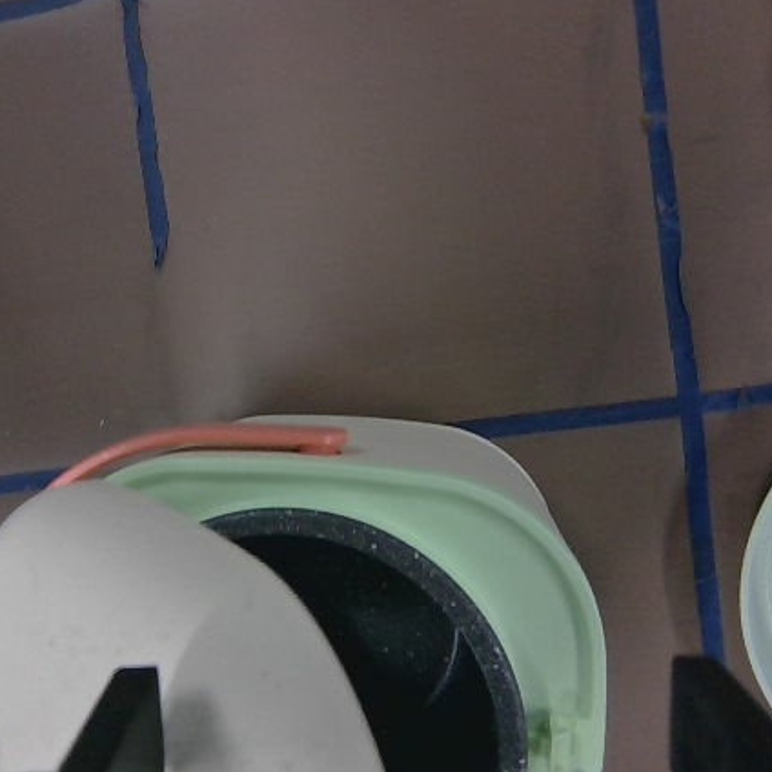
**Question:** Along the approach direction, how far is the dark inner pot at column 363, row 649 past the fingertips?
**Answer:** ~0.209 metres

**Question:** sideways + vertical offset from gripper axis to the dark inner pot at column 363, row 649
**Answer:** left: 0.006 metres, down: 0.084 metres

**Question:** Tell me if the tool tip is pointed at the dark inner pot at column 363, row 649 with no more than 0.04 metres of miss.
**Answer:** no

